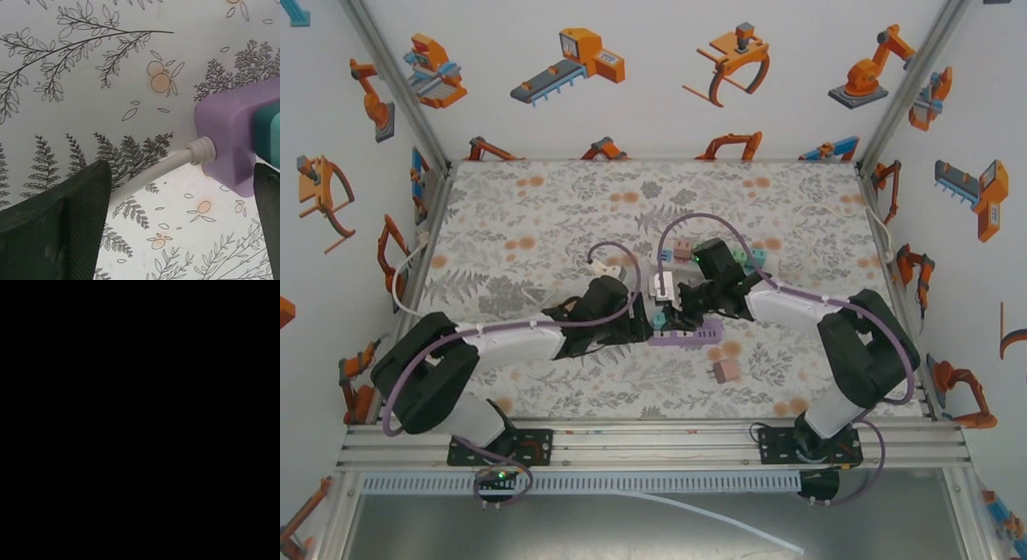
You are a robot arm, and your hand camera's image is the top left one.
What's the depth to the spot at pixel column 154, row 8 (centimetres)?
14.5 cm or so.

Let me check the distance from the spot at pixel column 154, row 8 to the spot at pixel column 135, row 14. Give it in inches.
Around 0.4 in.

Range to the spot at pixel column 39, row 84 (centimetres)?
It's about 13.8 cm away.

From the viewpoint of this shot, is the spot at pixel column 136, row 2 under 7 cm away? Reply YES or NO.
NO

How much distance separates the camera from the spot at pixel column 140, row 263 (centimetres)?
Estimated at 17.9 cm.

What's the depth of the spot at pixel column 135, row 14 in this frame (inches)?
5.6 in from the camera.

